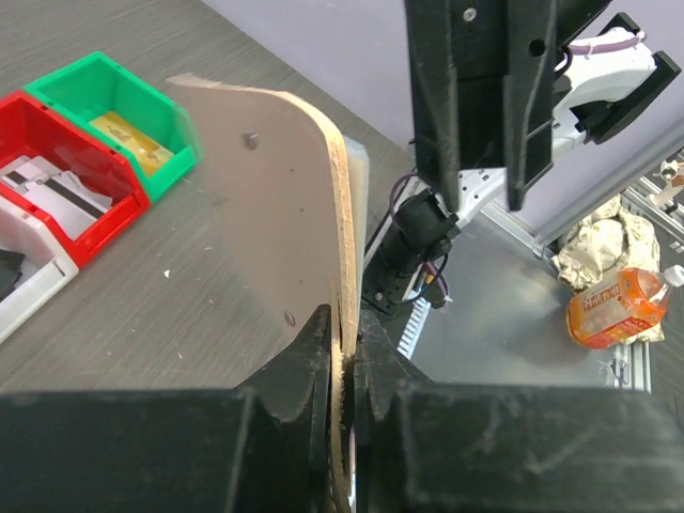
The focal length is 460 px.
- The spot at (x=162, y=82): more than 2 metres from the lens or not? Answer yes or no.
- no
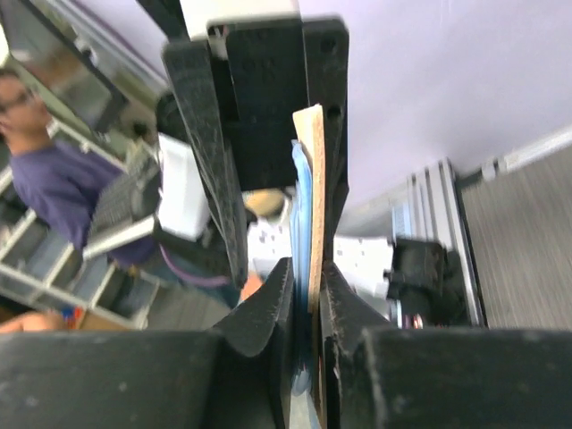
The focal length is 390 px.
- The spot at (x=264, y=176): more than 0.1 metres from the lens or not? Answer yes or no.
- yes
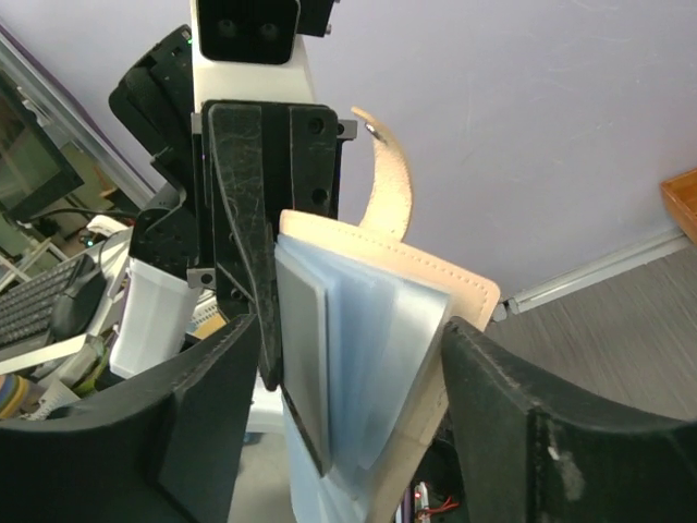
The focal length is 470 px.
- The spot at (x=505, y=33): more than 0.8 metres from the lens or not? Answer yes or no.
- no
